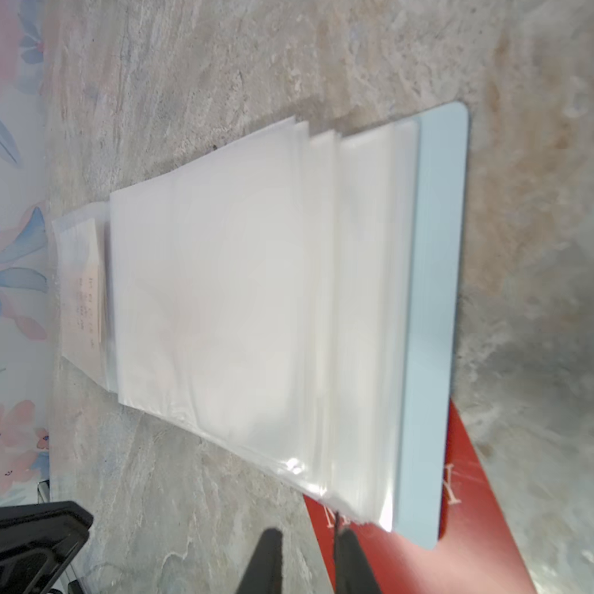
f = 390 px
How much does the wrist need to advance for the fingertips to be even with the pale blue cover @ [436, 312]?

Approximately 6.3cm

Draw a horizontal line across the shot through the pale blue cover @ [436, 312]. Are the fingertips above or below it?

Below

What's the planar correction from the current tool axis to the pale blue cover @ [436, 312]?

4.1cm to the right, 3.1cm up

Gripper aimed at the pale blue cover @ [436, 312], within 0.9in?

No

